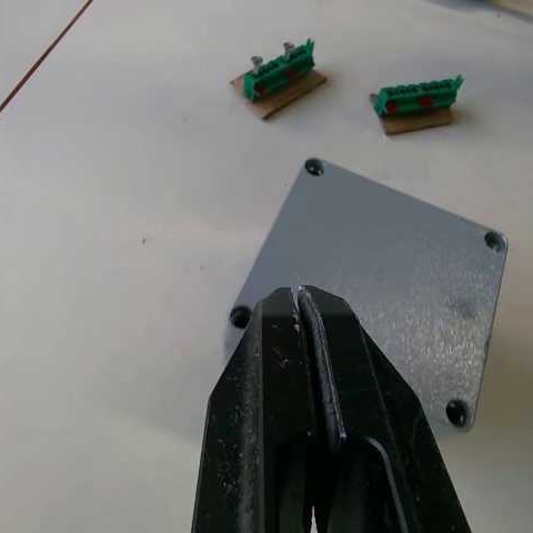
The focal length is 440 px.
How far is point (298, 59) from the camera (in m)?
0.238
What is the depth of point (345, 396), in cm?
6.2
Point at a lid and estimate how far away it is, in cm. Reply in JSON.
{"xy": [382, 288], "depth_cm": 13.1}
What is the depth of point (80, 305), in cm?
18.0
